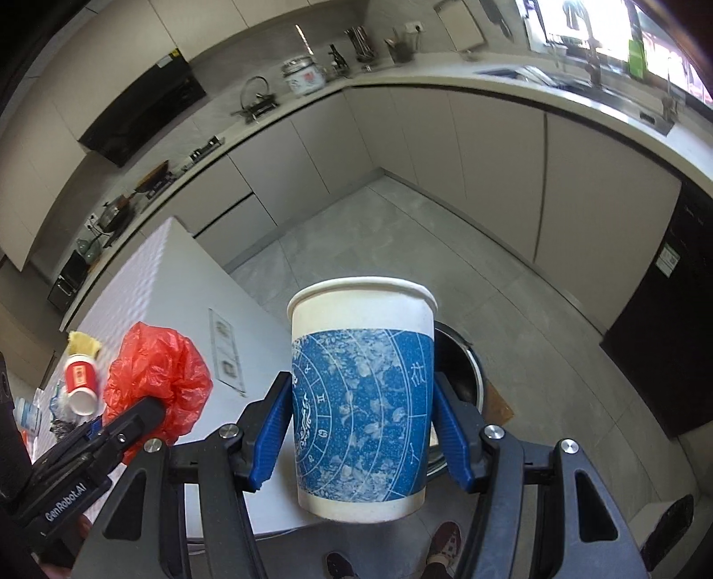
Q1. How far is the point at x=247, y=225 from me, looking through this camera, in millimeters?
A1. Depth: 1755 millimetres.

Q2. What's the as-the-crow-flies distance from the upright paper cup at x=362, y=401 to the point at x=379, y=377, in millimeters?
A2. Just about 10 millimetres.

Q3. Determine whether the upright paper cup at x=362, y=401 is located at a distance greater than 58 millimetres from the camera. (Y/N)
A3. Y

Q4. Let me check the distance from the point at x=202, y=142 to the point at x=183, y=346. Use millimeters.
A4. 2275 millimetres

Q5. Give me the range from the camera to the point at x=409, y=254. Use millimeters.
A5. It's 1409 millimetres away.

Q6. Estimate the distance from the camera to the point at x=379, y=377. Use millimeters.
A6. Roughly 87 millimetres.

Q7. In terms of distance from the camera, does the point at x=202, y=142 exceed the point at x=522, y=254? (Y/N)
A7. Y

